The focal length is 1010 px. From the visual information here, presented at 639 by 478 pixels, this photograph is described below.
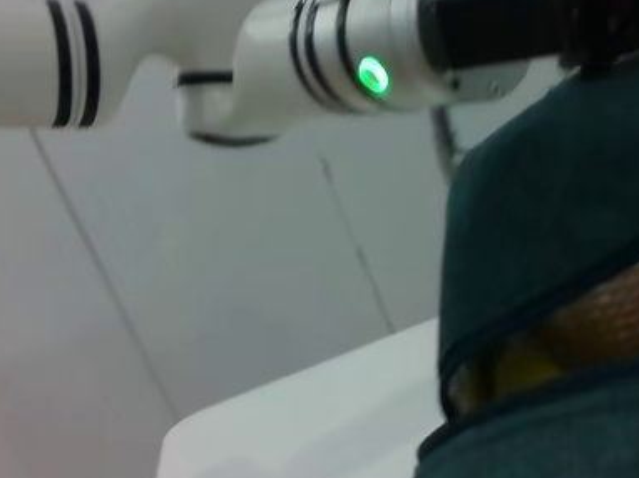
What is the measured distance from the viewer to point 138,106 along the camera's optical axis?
1.238m

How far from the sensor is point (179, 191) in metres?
1.283

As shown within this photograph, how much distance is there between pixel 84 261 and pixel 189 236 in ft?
0.466

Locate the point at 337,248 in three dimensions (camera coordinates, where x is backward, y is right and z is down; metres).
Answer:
(-1.314, 0.023, 0.012)

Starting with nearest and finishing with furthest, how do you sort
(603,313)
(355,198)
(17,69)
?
(603,313) < (17,69) < (355,198)

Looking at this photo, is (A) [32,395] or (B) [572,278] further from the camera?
(A) [32,395]

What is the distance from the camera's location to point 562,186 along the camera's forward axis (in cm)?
25.2

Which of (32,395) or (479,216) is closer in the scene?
(479,216)

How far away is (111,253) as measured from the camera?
4.324ft

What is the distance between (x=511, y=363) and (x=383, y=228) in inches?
41.33

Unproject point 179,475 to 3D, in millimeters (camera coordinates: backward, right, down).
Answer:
(-660, -90, 153)

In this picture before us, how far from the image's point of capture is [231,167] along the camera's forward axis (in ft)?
4.167

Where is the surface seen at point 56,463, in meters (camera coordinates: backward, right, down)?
(-1.467, -0.373, 0.320)

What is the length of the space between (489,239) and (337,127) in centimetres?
99.3

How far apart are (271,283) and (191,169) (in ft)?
0.609

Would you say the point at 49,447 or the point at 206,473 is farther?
the point at 49,447

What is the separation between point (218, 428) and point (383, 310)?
658 millimetres

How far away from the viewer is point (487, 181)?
10.48 inches

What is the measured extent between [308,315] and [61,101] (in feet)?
2.898

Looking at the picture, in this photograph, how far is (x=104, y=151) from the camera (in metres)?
1.261

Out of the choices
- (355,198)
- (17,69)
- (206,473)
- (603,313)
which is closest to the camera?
(603,313)

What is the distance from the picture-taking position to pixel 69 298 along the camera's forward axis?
135.2 centimetres

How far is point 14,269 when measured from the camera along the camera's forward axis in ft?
4.382
